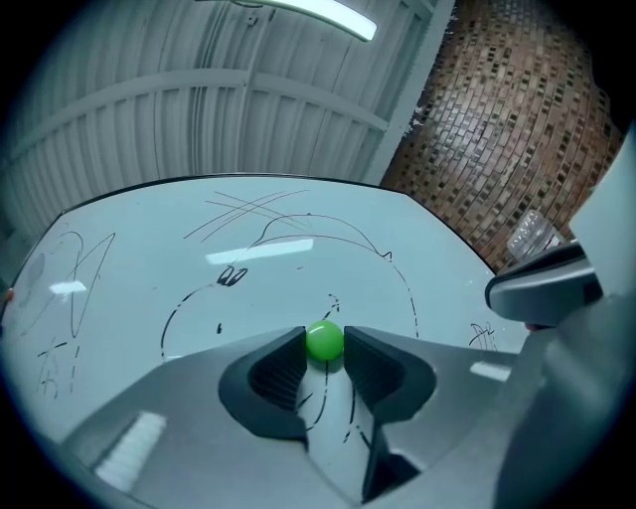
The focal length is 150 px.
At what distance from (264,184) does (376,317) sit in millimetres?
304

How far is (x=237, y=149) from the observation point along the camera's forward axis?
3.504 feet

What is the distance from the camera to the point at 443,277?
205 millimetres

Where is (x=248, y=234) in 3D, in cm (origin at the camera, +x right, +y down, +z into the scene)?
(-8.7, -2.4, 17.3)

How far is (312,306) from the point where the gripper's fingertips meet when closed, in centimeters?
2.4

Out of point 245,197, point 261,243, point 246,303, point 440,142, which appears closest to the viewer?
point 246,303

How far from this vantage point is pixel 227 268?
0.433 feet

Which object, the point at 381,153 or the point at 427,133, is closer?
the point at 427,133

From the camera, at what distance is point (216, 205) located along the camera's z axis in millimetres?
200

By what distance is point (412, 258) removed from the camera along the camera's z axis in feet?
0.716

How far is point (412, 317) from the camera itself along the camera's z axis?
140mm

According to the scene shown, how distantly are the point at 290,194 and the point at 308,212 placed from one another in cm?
6.8

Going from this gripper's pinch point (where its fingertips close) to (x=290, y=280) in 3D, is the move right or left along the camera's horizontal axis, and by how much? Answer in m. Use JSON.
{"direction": "left", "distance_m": 0.036}

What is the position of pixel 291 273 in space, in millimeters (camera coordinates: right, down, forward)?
(-28, 20, 147)

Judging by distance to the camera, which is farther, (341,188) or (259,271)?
(341,188)

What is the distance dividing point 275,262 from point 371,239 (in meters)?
0.151

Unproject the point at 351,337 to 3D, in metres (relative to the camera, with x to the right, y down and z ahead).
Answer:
(0.023, 0.062, 0.100)

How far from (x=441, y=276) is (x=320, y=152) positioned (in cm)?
159.5

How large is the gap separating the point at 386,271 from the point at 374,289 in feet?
0.127

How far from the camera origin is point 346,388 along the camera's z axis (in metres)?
0.085

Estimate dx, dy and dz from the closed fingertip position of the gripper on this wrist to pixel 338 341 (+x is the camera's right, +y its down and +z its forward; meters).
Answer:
(0.007, 0.017, 0.000)

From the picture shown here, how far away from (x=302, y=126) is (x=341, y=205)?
1.367 meters

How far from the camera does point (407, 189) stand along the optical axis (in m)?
1.124

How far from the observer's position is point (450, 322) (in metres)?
0.144

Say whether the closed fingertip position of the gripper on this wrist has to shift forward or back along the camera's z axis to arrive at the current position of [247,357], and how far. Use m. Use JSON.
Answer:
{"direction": "back", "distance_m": 0.053}

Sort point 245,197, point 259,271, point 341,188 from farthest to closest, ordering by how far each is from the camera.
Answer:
point 341,188
point 245,197
point 259,271

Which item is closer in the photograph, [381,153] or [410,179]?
[410,179]
